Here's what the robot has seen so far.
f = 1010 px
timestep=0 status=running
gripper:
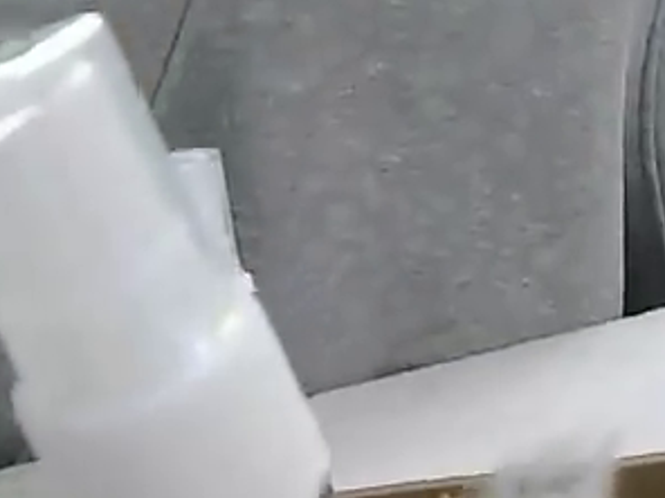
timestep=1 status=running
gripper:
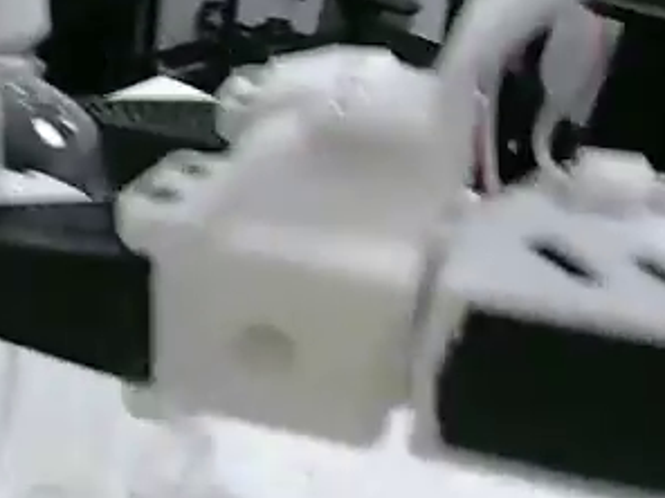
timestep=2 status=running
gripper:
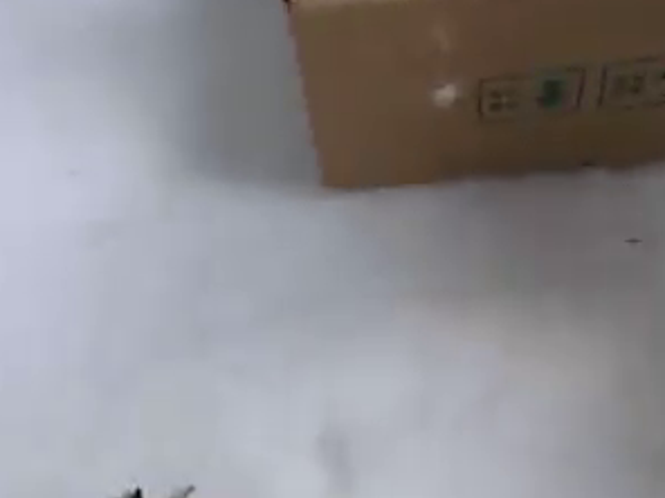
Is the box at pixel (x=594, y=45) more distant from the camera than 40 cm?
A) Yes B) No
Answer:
B) No
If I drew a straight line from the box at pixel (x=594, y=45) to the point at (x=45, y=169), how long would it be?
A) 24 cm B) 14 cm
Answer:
B) 14 cm
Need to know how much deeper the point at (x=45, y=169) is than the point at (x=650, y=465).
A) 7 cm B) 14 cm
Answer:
A) 7 cm
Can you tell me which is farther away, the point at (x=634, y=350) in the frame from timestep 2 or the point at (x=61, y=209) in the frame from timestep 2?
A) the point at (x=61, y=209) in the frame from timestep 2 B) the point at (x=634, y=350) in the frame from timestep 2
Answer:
A) the point at (x=61, y=209) in the frame from timestep 2
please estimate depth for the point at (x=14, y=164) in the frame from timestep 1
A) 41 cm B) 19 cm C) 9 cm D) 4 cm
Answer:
B) 19 cm
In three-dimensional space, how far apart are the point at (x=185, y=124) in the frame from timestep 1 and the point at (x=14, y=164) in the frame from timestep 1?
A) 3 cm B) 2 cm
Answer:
A) 3 cm
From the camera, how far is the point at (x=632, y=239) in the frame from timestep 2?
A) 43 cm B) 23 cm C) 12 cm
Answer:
B) 23 cm
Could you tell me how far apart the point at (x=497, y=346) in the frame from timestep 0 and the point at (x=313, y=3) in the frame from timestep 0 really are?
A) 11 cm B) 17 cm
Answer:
B) 17 cm
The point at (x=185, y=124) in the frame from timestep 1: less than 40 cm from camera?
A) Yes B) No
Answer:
A) Yes
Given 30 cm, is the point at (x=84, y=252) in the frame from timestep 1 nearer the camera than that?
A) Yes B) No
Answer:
A) Yes
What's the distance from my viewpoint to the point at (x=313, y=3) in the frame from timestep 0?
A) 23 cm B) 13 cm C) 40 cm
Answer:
C) 40 cm
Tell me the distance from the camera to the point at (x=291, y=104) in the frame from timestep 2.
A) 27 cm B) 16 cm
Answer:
A) 27 cm
